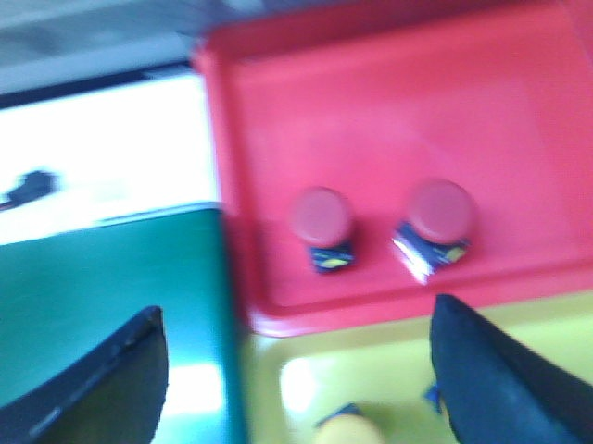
Looking down the gripper's axis, the fingertips are behind the yellow tray located at (375, 367) by 160 mm.
Looking down the gripper's axis, the fingertips are behind the red button located at (321, 222) by 152 mm.
Looking down the gripper's axis, the fingertips are behind the yellow button located at (345, 429) by 84 mm.
Looking down the gripper's axis, the fingertips are behind the red tray located at (365, 99) by 294 mm.
Measured sideways from the fingers, the position of the yellow tray located at (375, 367) is 52 mm right.
To center on the red button located at (321, 222), the arm must translate right.
I need to move sideways to line up with the red tray located at (365, 99), and the move is 55 mm right.
To line the gripper up with the yellow button located at (345, 429), it needs to move 23 mm right.
